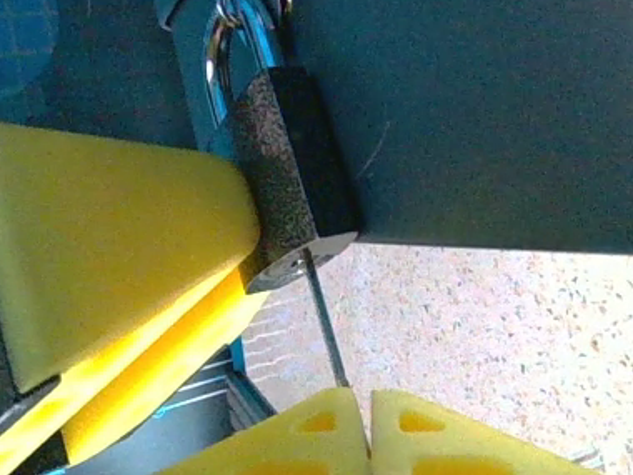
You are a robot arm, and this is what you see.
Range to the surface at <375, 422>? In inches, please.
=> 3.2
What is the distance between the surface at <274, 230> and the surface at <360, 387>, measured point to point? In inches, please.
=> 13.8
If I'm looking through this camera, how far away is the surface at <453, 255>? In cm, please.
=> 30.4
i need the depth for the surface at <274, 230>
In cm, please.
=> 10.7
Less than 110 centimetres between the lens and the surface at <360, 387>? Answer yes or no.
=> Yes
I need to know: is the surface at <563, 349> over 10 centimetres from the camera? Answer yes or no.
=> Yes
